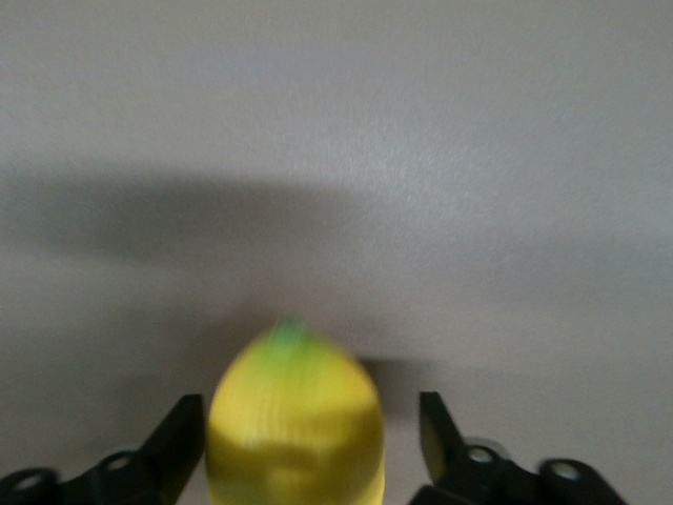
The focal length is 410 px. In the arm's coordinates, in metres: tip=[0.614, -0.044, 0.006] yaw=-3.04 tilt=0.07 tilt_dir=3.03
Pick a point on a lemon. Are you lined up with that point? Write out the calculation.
Lemon: at (296, 436)
Where the gripper would land: (312, 402)
Gap right in the image ≈ -0.005 m
Gap up in the image ≈ 0.012 m (as if seen from straight overhead; perspective puts the point's pixel below the landing spot)
Image right, in the arm's axes = (cos(yaw), sin(yaw)) = (cos(-3.04), sin(-3.04)) = (-0.995, -0.101)
Image up, in the arm's axes = (-sin(yaw), cos(yaw)) = (0.101, -0.995)
Move = gap right × image right + gap up × image up = -0.005 × (-0.995, -0.101) + 0.012 × (0.101, -0.995) = (0.006, -0.011) m
Goal = tip + move = (0.614, -0.044) + (0.006, -0.011) = (0.620, -0.055) m
Length of the move = √(0.006² + (-0.011)²) = 0.013 m
Lined up (within 0.02 m)? 0.013 < 0.02, so yes
